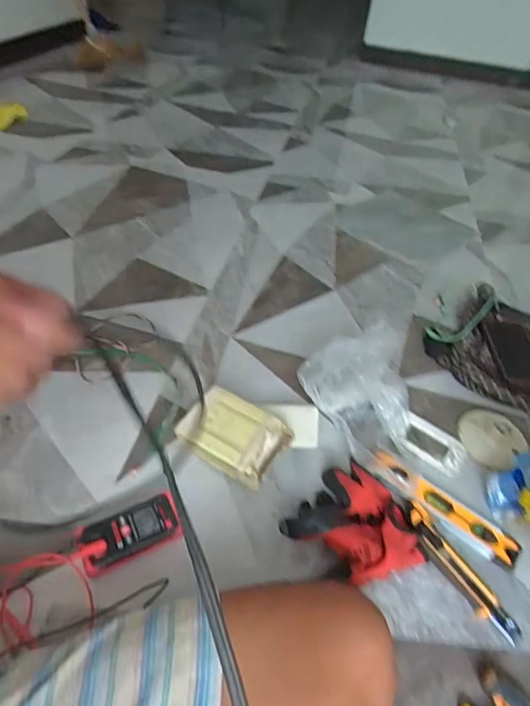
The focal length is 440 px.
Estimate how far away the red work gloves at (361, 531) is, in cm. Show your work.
Endpoints: (322, 473), (424, 562)
Real size ≈ 17.0 cm
Size in the image = √((424 - 322)² + (562 - 473)²) = 135 px
Distance from the camera = focal length × real size / size in the image = 440 × 17.0 / 135 = 55.4 cm
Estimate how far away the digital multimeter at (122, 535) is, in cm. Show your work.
Endpoints: (83, 561), (177, 518)
Real size ≈ 12.7 cm
Size in the image = √((177 - 83)² + (561 - 518)²) = 103 px
Distance from the camera = focal length × real size / size in the image = 440 × 12.7 / 103 = 54.3 cm
